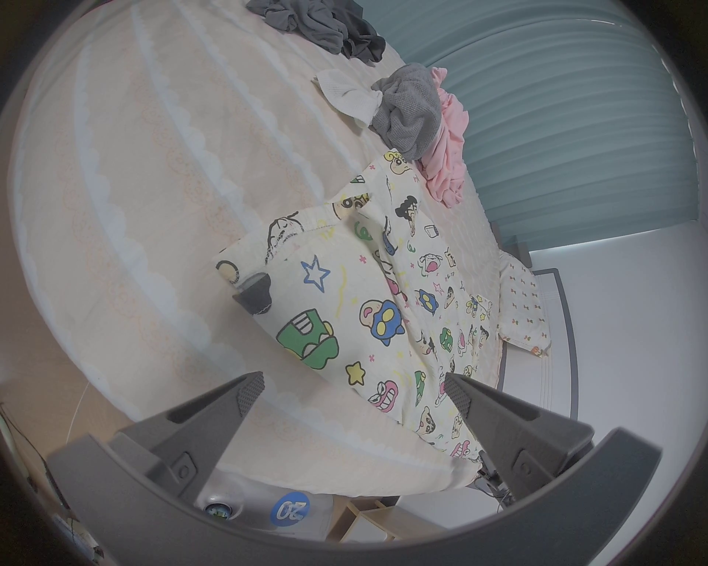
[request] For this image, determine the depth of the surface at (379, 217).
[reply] 19.7 cm
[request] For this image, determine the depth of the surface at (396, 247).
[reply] 23.0 cm
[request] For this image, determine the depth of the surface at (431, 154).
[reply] 31.8 cm
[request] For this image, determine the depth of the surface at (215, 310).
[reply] 10.4 cm
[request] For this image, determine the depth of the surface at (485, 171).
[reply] 112.6 cm
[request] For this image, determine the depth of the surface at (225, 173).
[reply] 11.4 cm
